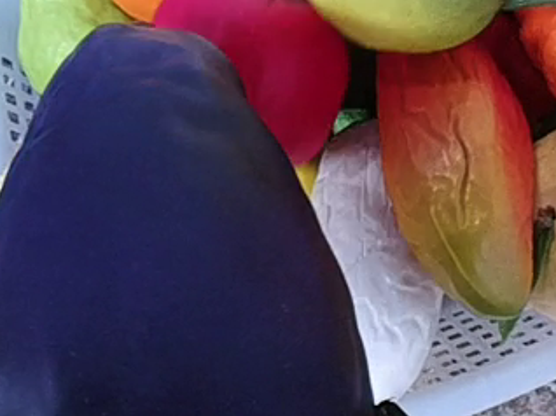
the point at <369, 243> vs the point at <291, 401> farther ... The point at <369, 243>
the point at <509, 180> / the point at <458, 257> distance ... 2.7 centimeters
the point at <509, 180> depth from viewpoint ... 17.2 centimeters
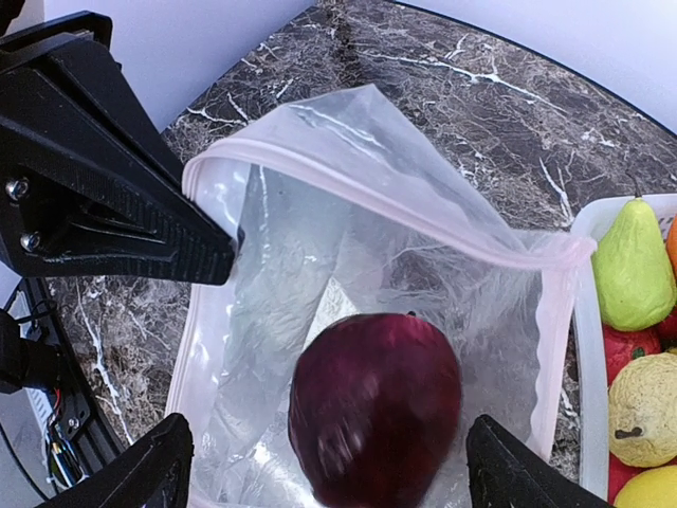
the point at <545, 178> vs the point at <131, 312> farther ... The point at <131, 312>
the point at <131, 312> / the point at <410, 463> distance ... 38.5 centimeters
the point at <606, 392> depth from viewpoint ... 15.7 centimeters
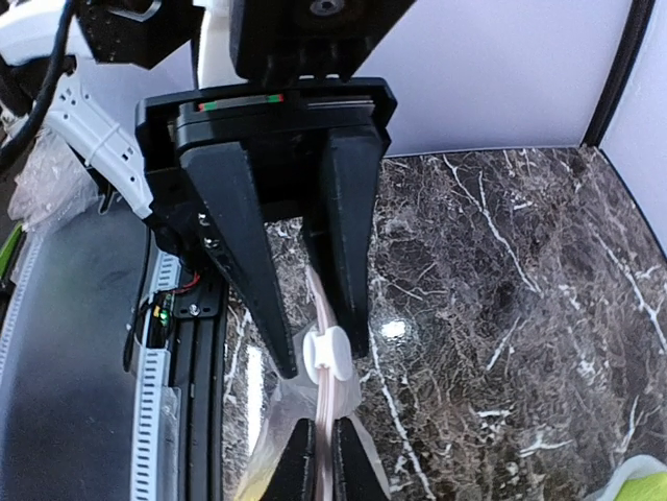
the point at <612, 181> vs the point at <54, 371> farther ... The point at <612, 181>
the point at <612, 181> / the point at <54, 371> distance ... 101.7 centimeters
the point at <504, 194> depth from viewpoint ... 51.4 centimeters
